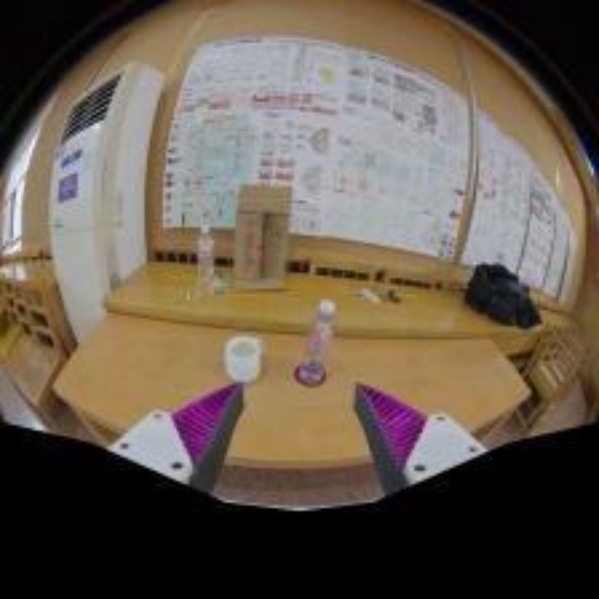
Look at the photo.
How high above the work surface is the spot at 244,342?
Approximately 3.3 inches
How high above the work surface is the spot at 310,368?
Approximately 2.2 inches
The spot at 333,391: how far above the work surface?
Approximately 0.0 inches
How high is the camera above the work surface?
Approximately 18.7 inches
